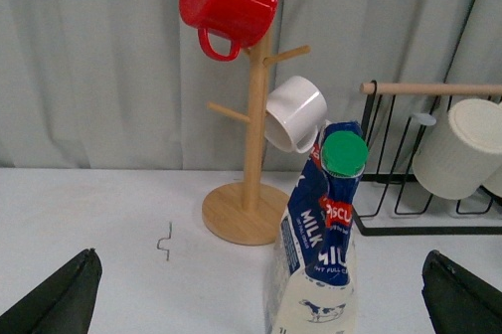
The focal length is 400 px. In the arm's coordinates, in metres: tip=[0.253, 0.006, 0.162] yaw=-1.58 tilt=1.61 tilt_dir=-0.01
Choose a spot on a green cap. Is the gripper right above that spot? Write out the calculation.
Green cap: at (344, 153)
Spot straight below the gripper: below the picture
Error right in the picture ≈ 0.078 m
Error up in the picture ≈ 0.164 m
Picture right, in the arm's axes = (cos(yaw), sin(yaw)) = (cos(-1.58), sin(-1.58)) = (-0.009, -1.000)
Picture up, in the arm's axes = (-sin(yaw), cos(yaw)) = (1.000, -0.009)
Move = error right * picture right + error up * picture up = 0.078 * (-0.009, -1.000) + 0.164 * (1.000, -0.009) = (0.163, -0.079) m
Goal = tip + move = (0.253, 0.006) + (0.163, -0.079) = (0.416, -0.073) m
Distance to move = sqrt(0.163^2 + (-0.079)^2) = 0.181 m
Lined up (within 0.02 m)? 0.181 >= 0.02, so no
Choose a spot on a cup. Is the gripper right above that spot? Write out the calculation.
Cup: at (228, 0)
Spot straight below the gripper: below the picture
Error right in the picture ≈ -0.002 m
Error up in the picture ≈ 0.297 m
Picture right, in the arm's axes = (cos(yaw), sin(yaw)) = (cos(-1.58), sin(-1.58)) = (-0.009, -1.000)
Picture up, in the arm's axes = (-sin(yaw), cos(yaw)) = (1.000, -0.009)
Move = error right * picture right + error up * picture up = -0.002 * (-0.009, -1.000) + 0.297 * (1.000, -0.009) = (0.297, -0.001) m
Goal = tip + move = (0.253, 0.006) + (0.297, -0.001) = (0.550, 0.005) m
Distance to move = sqrt(0.297^2 + (-0.001)^2) = 0.297 m
Lined up (within 0.02 m)? 0.297 >= 0.02, so no
